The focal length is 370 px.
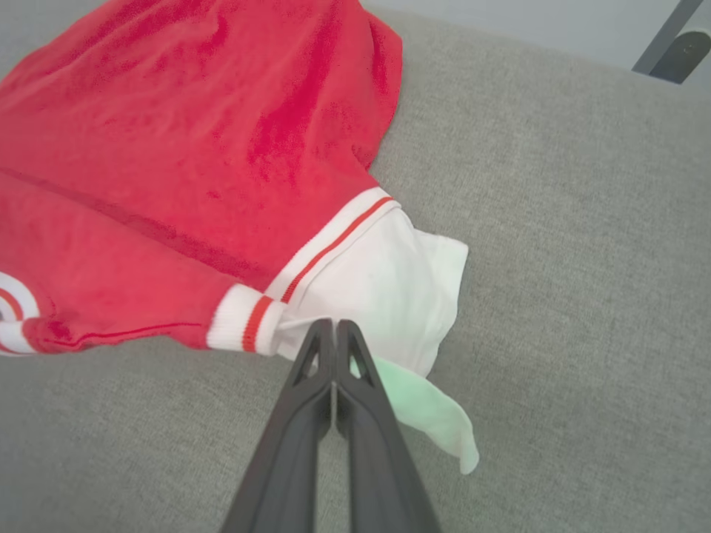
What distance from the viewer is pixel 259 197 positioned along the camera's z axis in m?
0.213

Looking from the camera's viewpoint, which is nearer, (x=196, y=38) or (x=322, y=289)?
(x=322, y=289)

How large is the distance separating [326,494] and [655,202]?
25.2 centimetres

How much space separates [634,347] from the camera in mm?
199

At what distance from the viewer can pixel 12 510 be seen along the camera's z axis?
184 mm

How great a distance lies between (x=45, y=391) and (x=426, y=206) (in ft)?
0.830

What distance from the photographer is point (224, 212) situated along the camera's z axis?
211mm

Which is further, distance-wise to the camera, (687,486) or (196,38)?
(196,38)

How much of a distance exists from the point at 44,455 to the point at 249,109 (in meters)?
0.237

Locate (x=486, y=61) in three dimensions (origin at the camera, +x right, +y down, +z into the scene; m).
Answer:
(0.099, -0.155, 0.283)

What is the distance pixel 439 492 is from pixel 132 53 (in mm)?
349

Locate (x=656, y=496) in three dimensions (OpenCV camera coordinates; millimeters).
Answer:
(141, 108, 176)

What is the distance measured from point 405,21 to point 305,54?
118mm

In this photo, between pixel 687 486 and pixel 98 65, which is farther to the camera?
pixel 98 65

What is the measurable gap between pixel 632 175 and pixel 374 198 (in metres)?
0.169

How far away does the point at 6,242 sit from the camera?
199 mm

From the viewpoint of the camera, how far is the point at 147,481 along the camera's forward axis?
0.607ft

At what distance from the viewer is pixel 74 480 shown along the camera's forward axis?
18.7 cm

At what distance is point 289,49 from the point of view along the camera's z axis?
244 millimetres

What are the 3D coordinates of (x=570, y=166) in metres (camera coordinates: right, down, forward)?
(0.136, -0.063, 0.242)

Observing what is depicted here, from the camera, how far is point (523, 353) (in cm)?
19.9
